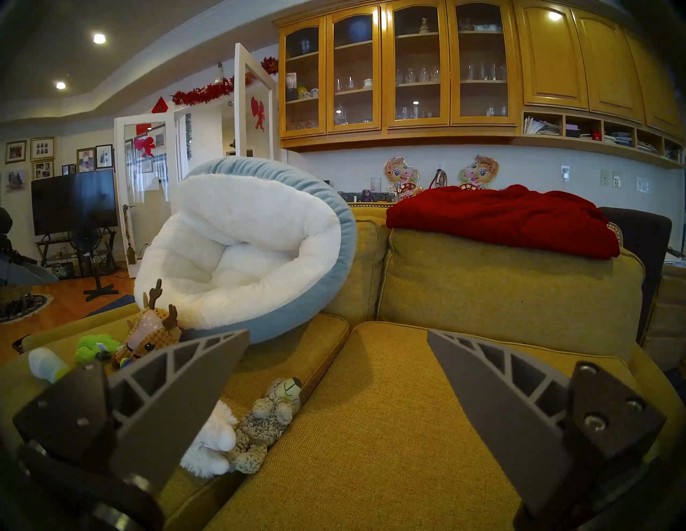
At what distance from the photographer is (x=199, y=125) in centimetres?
287.9

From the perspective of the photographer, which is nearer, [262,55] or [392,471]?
[392,471]

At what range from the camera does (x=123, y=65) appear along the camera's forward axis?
2371mm

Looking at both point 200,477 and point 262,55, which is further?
point 262,55

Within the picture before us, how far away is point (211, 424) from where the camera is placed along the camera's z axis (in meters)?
0.252

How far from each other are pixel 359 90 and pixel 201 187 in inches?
66.87

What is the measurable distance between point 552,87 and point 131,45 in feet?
12.455

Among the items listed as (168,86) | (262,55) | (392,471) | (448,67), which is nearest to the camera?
(392,471)

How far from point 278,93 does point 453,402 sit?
2.345m

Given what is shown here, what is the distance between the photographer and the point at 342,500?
0.217m

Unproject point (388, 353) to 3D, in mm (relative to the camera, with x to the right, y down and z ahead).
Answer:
(87, 158, 447)

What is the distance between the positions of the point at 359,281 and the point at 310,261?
0.280 meters

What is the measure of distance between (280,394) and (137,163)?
156.28 inches

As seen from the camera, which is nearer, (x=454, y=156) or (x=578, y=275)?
(x=578, y=275)

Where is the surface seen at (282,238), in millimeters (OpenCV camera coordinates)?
(-102, -45, 467)

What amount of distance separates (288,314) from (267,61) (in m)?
2.583

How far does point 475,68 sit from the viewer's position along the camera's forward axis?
1.460 metres

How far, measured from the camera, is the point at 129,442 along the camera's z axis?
0.158 ft

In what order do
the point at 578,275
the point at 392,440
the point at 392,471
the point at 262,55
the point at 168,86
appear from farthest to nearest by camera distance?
the point at 168,86
the point at 262,55
the point at 578,275
the point at 392,440
the point at 392,471

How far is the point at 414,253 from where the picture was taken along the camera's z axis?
0.641 meters

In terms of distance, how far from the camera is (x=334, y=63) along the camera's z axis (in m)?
1.754

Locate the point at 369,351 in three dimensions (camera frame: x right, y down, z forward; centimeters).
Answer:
(5.5, 15.8, 45.7)

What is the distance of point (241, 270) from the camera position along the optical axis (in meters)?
0.622
